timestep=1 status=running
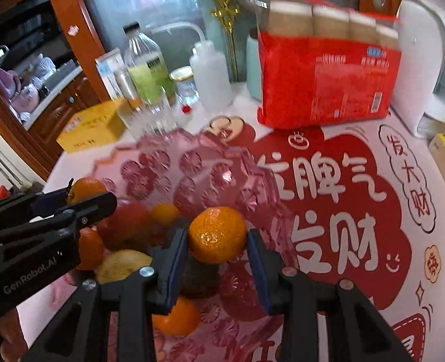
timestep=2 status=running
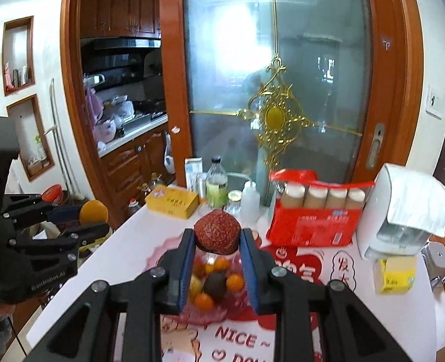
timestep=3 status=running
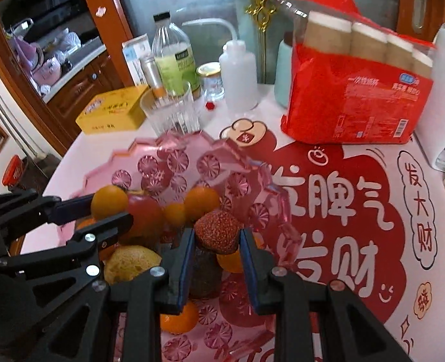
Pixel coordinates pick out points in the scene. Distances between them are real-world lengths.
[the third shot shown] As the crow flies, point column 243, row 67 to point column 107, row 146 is 30.1 centimetres.
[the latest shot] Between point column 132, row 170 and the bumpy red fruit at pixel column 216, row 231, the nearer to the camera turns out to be the bumpy red fruit at pixel column 216, row 231.
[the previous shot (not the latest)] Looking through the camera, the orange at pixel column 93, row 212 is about 16.9 centimetres away.
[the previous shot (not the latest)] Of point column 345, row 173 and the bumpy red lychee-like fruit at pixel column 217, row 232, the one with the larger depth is point column 345, row 173.
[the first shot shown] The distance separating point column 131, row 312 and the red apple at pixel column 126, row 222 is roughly 14.5 centimetres.
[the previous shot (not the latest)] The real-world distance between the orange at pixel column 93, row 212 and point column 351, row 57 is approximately 68.1 centimetres.
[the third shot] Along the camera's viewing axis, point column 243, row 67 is 27.6 centimetres out.
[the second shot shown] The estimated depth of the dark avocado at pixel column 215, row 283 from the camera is 40.6 centimetres.
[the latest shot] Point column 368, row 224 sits 20.7 centimetres from the camera.
